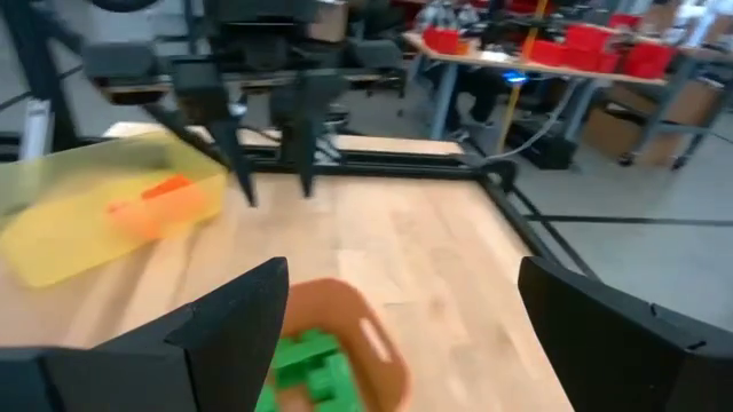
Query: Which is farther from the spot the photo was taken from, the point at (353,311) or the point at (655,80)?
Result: The point at (655,80)
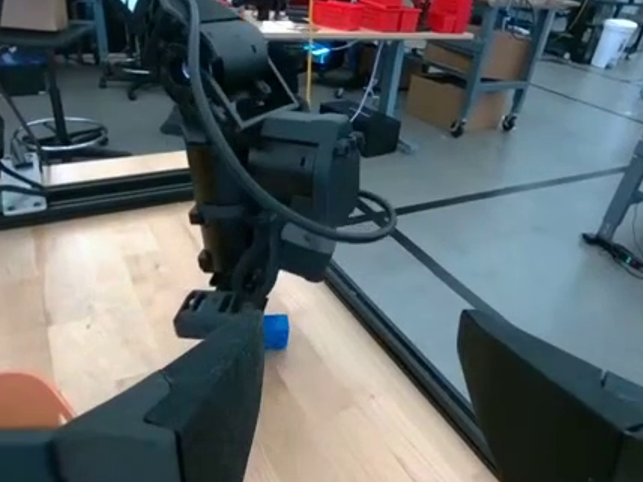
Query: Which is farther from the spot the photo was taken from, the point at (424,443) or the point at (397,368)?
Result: The point at (397,368)
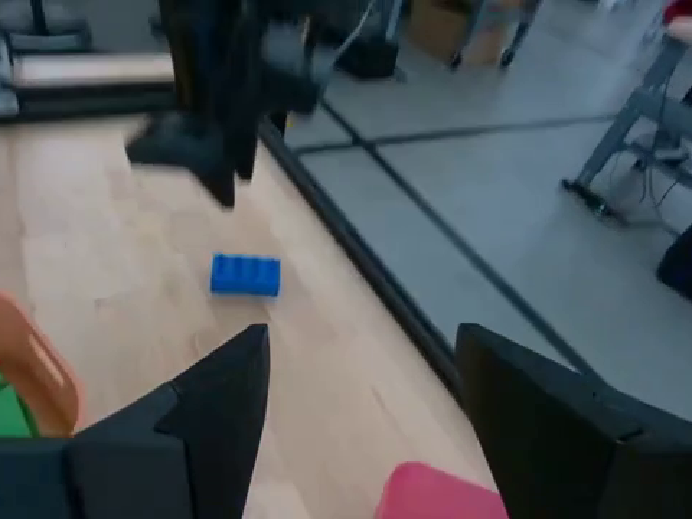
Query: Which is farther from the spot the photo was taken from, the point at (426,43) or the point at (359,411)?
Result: The point at (426,43)
